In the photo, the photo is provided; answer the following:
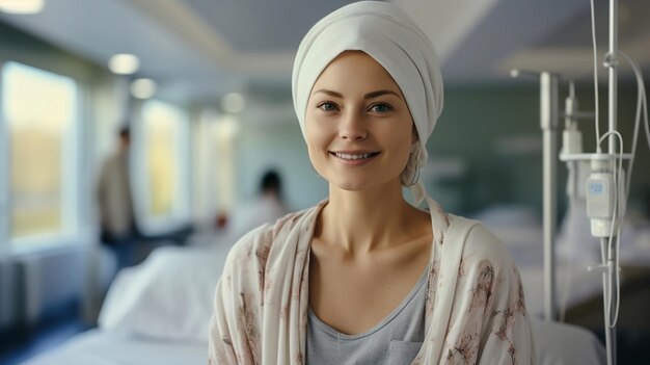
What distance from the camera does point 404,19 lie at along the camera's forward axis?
1145 mm

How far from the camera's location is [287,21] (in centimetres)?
446

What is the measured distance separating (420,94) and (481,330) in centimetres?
39

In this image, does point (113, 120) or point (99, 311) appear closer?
point (99, 311)

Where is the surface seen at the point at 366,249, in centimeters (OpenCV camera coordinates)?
(7, 12, 125)

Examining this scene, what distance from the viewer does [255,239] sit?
4.11 ft

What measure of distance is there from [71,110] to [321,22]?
5.16m

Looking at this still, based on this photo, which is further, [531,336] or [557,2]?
[557,2]

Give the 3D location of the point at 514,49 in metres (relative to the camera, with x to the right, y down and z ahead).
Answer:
(1.13, -0.79, 4.16)

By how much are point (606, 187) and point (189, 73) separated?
503 centimetres

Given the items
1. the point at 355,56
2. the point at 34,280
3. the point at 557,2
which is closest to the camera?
the point at 355,56

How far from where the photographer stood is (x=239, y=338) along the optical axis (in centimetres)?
120

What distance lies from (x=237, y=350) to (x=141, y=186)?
610 cm

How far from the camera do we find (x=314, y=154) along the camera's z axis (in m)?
1.15

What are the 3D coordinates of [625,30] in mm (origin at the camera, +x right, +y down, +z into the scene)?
(864, -436, 2004)

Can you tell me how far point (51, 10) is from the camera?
3.85m

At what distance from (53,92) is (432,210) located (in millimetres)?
4970

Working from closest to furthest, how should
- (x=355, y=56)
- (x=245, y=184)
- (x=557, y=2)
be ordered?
(x=355, y=56), (x=557, y=2), (x=245, y=184)

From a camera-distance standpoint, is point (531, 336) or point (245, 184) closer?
point (531, 336)

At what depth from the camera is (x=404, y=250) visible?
1.23 metres

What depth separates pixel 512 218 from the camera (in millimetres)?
4684

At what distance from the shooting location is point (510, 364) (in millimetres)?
1094

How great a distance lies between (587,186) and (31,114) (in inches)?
180
